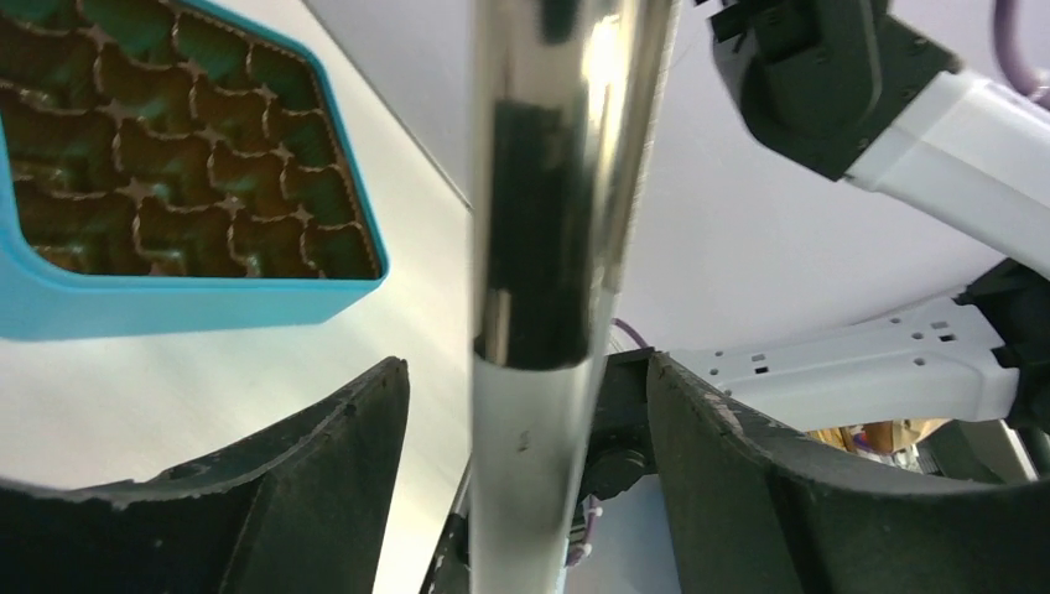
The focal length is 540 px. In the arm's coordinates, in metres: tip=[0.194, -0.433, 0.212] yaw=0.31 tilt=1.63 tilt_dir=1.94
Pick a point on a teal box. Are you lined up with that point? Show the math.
Teal box: at (187, 222)
Going straight down, the gripper lands at: (190, 540)
Error right in the picture: about -0.076 m
Error up in the picture: about 0.118 m
Picture right, in the arm's axes = (cos(yaw), sin(yaw)) = (cos(0.31), sin(0.31)) = (0.952, 0.305)
Picture up, in the arm's axes = (-sin(yaw), cos(yaw)) = (-0.305, 0.952)
Move = error right * picture right + error up * picture up = -0.076 * (0.952, 0.305) + 0.118 * (-0.305, 0.952) = (-0.108, 0.089) m
Target = tip + move = (0.194, -0.433) + (-0.108, 0.089) = (0.086, -0.344) m
Length of the move = sqrt((-0.108)^2 + 0.089^2) = 0.140 m
Lined up (within 0.02 m)? 0.140 >= 0.02, so no
